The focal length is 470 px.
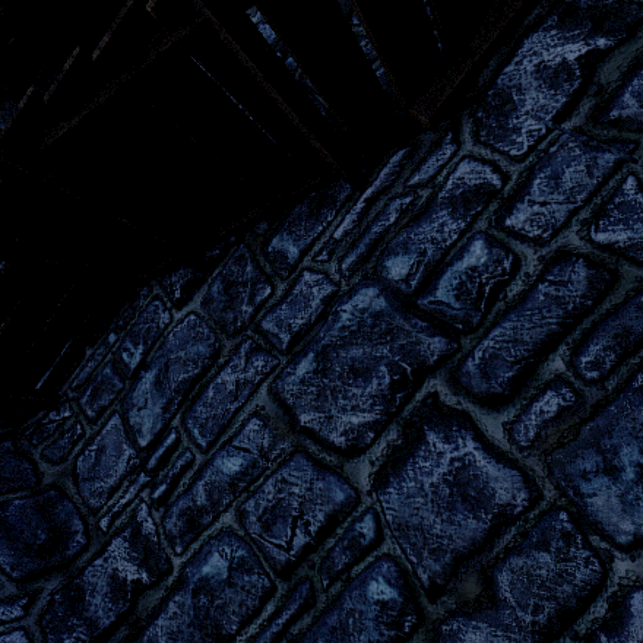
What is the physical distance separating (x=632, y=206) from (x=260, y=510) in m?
2.83

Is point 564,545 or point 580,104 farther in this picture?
point 580,104

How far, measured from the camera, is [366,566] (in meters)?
2.74

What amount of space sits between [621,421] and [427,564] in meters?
1.24

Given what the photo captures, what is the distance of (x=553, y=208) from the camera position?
9.00ft

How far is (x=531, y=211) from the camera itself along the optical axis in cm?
279

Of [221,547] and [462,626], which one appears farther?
[221,547]

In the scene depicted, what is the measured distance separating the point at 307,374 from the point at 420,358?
2.55 feet

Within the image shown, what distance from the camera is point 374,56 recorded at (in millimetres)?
3582

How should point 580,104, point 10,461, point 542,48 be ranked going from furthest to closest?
point 10,461
point 542,48
point 580,104

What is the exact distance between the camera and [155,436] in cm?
371

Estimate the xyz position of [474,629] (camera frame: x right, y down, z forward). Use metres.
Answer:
(0.77, 1.56, 2.44)

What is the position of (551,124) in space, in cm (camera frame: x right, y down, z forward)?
(135, -117, 285)

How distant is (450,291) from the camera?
2897 mm

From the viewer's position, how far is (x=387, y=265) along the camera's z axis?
313cm

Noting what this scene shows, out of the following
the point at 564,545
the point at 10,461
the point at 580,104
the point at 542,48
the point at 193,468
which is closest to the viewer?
the point at 564,545

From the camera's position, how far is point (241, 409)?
3.39 m

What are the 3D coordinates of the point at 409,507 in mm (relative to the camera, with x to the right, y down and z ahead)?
(497, 1061, 2713)

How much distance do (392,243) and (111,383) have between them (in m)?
2.75

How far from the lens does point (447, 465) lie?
2676 mm

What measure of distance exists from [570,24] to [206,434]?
3.62 meters

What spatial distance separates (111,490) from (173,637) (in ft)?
3.99
